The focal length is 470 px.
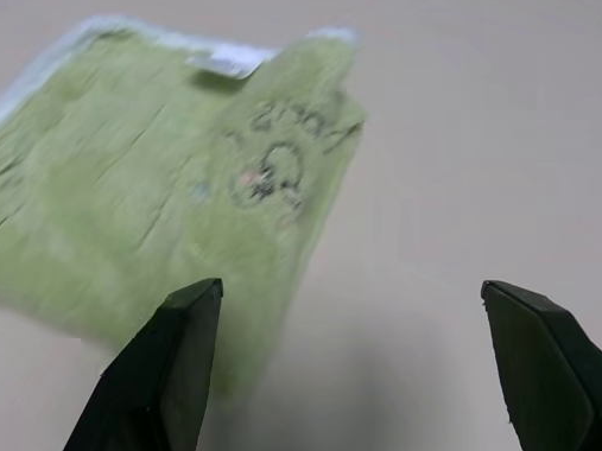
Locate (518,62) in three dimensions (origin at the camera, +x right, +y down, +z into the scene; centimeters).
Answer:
(14.7, -11.0, 31.6)

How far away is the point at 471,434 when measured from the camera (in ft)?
0.621

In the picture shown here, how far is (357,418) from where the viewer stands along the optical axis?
0.190 m

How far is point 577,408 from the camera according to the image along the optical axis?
0.237 ft

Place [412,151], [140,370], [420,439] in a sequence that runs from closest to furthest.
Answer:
[140,370]
[420,439]
[412,151]

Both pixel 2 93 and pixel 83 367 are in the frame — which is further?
pixel 2 93

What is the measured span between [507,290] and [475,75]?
0.238m

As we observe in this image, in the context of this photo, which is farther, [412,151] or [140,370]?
[412,151]

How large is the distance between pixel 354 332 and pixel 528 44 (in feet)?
0.822

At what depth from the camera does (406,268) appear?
22.8 cm

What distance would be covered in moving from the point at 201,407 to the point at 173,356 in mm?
23

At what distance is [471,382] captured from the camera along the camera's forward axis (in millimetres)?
201

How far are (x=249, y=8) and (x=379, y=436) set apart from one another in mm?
280

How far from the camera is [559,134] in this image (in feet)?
0.921

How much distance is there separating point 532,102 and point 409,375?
0.198 metres

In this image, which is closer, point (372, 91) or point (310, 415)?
point (310, 415)

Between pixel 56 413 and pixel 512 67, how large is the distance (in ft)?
1.069

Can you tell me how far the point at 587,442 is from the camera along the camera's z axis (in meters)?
0.069

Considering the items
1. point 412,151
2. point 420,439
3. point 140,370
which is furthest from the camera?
point 412,151

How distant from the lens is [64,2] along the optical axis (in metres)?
0.315

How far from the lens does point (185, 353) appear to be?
96 millimetres

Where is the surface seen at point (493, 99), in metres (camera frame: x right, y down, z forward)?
(0.121, -0.079, 0.294)

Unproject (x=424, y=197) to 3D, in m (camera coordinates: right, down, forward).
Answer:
(0.066, -0.015, 0.250)
